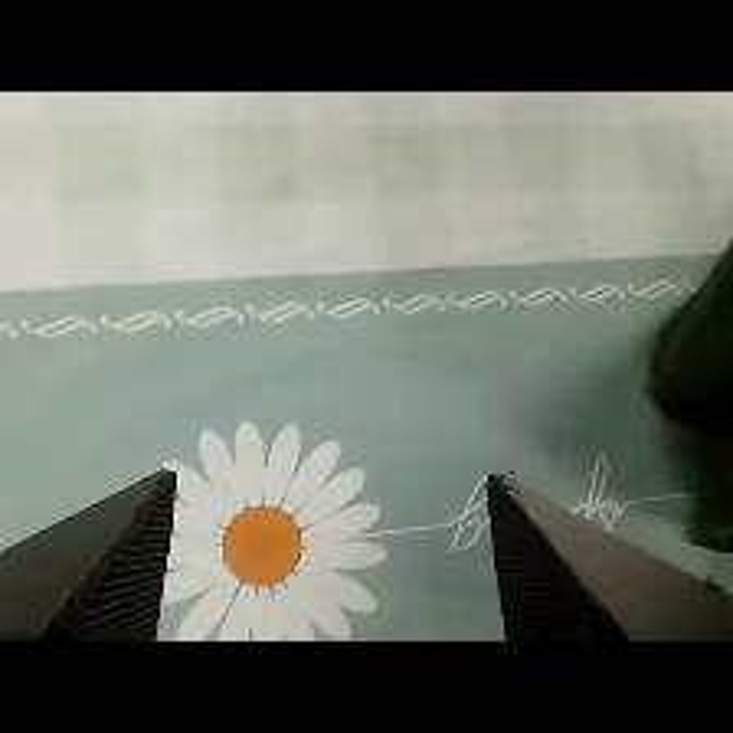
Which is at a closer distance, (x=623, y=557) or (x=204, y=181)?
(x=623, y=557)

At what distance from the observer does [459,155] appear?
41.5cm

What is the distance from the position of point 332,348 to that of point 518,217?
4.93 inches

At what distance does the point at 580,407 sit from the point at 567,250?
85 millimetres

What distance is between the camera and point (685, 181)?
0.441 meters

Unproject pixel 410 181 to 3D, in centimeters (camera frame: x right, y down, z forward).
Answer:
(3.6, -10.3, 40.7)

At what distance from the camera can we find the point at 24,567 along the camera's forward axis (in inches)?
3.38

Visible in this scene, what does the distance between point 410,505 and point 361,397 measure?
58 millimetres

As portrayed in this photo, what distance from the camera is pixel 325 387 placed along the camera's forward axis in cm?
38.4

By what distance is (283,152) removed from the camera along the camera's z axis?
39.5cm

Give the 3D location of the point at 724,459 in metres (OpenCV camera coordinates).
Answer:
(0.207, 0.044, 0.425)

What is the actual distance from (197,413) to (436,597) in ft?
0.479

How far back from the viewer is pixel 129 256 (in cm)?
37.3

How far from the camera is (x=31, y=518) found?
1.155 ft

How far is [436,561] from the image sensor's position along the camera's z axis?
38.5 centimetres

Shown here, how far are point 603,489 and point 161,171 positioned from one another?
0.275 metres

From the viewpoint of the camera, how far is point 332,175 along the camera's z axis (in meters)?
0.399

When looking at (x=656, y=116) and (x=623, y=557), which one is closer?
(x=623, y=557)

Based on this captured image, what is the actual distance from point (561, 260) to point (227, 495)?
0.214 meters

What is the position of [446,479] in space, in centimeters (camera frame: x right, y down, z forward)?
(5.2, 5.0, 39.1)

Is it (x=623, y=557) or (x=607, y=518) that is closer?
(x=623, y=557)
